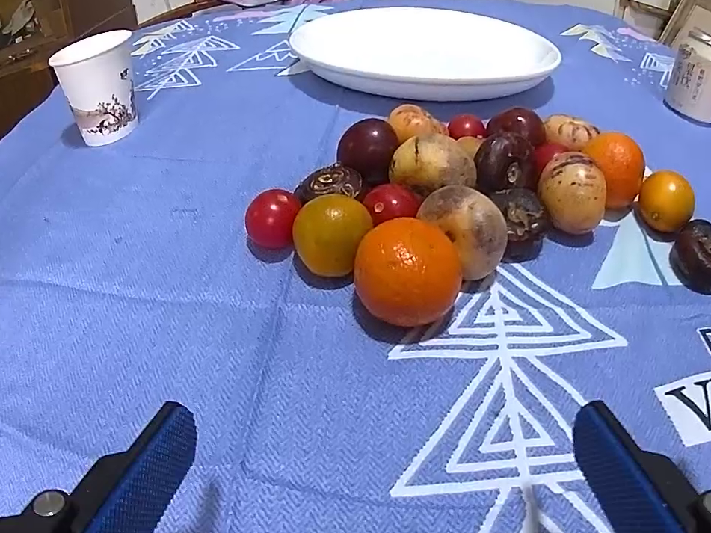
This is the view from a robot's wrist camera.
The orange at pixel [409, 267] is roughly 4 centimeters across.
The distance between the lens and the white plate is 43 centimeters.
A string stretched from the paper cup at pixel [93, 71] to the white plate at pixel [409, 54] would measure 30 centimeters.
